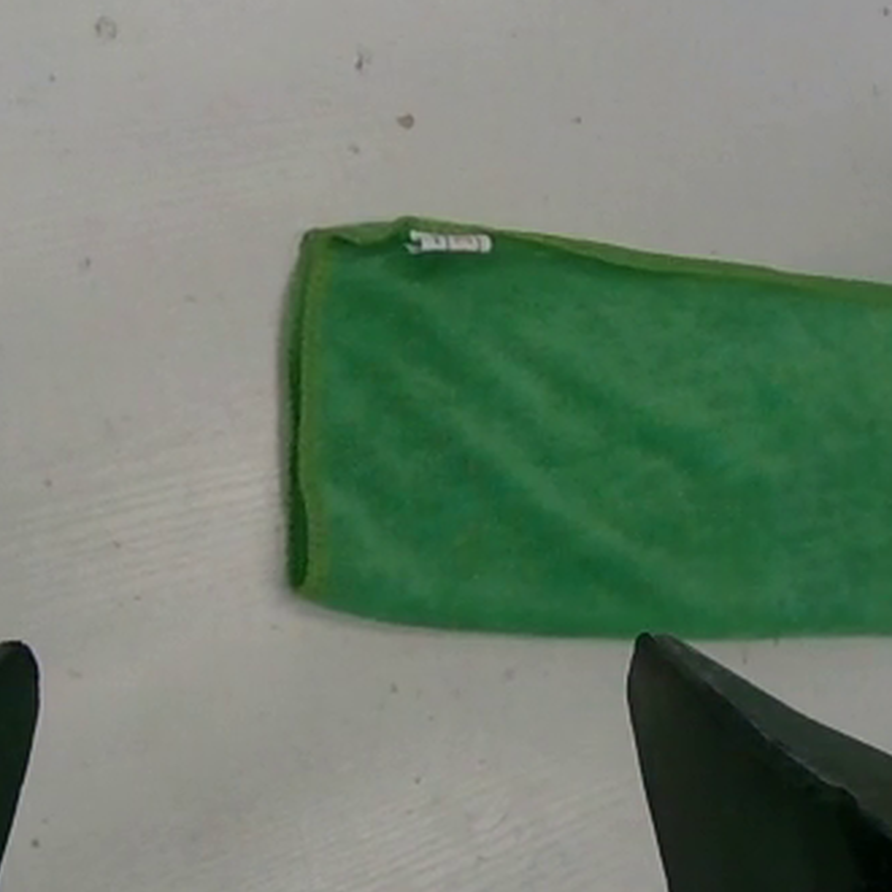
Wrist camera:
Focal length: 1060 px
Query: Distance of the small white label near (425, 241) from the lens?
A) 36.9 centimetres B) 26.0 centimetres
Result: A
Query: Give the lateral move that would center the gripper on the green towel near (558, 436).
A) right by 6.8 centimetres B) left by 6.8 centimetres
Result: A
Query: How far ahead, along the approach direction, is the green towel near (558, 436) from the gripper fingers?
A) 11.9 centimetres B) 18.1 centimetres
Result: B
